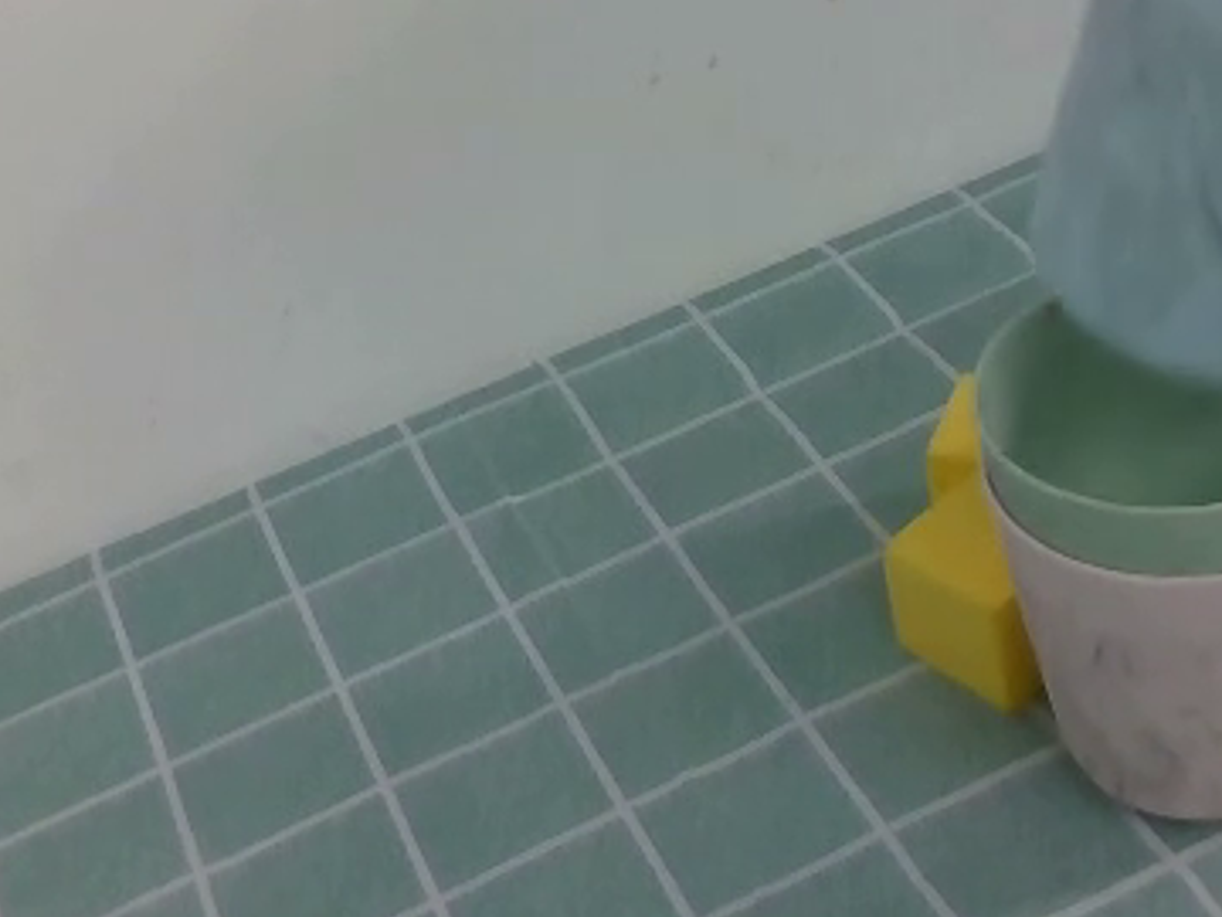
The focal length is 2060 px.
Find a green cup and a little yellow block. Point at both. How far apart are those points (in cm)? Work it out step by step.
Green cup: pixel (1128, 466), depth ~ 47.0 cm
Little yellow block: pixel (955, 609), depth ~ 49.6 cm
Offset across the image ~ 5.1 cm
Depth offset = 49.6 - 47.0 = 2.6 cm
Total distance = sqrt(offset across the image**2 + depth offset**2) = sqrt(5.1**2 + 2.6**2) = 5.7 cm
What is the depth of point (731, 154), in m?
0.667
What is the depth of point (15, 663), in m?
0.600
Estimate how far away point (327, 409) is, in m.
0.651
